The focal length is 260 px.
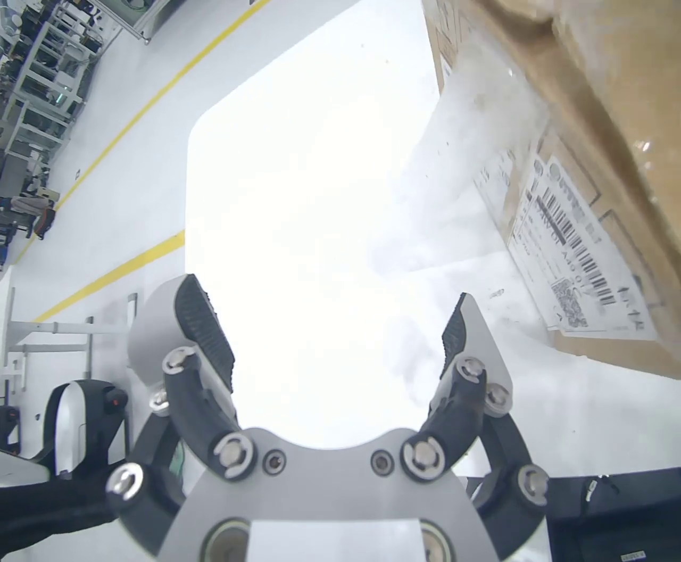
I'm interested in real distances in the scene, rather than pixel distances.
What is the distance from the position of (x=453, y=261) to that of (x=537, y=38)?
0.587 feet

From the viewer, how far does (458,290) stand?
0.233 m

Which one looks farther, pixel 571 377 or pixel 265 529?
pixel 571 377

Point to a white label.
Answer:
[575,257]

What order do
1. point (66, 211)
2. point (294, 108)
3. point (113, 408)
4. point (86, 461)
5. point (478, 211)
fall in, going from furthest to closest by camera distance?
point (66, 211)
point (113, 408)
point (86, 461)
point (294, 108)
point (478, 211)

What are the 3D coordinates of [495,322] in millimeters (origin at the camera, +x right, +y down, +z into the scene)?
(141, 33, 215)

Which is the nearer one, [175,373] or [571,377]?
[175,373]

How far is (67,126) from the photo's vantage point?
3179 mm

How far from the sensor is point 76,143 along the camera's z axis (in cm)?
289.1

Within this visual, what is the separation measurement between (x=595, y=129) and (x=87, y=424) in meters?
2.009

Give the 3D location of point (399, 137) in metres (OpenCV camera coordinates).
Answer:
(0.076, -0.164, 0.281)

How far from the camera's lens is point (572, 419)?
180mm

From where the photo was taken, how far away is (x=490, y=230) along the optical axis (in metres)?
0.227

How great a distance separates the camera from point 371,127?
30.0 centimetres

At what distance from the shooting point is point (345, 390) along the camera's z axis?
269mm

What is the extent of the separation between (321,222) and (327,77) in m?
0.214

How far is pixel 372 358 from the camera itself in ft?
0.855
